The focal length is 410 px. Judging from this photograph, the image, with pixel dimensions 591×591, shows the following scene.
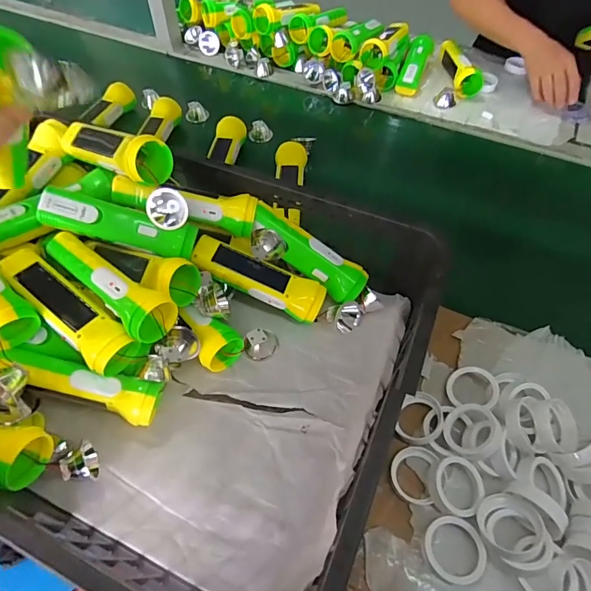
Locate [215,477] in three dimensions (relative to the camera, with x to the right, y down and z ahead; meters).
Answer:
(-0.081, 0.183, 0.417)

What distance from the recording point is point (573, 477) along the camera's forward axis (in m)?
0.391

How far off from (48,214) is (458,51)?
2.386 ft

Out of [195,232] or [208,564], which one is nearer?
[208,564]

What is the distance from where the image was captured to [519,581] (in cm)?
35.2

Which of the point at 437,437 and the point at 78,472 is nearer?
the point at 78,472

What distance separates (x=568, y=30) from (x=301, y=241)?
0.604m

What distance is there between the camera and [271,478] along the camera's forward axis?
41.4 centimetres

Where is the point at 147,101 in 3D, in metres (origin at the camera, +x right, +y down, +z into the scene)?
(-0.267, -0.352, 0.748)

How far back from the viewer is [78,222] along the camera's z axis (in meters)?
0.430

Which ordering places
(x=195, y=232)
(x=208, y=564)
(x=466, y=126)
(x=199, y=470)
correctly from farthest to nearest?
(x=466, y=126)
(x=195, y=232)
(x=199, y=470)
(x=208, y=564)

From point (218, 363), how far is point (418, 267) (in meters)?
0.256

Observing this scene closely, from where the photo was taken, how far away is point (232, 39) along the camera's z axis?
0.812 m

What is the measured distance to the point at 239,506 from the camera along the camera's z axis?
40.0 centimetres

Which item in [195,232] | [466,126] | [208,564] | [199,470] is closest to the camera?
[208,564]

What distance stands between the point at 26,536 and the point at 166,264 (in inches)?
9.82

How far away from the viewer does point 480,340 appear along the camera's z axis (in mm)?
507

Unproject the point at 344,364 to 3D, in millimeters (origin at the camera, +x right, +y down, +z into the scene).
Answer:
(57, 81, 483)

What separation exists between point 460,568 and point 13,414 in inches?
17.22

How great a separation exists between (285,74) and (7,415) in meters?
0.717

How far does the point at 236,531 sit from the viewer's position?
38.8 centimetres

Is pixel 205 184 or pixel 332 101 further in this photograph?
pixel 332 101

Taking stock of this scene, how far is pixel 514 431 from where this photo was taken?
15.80 inches
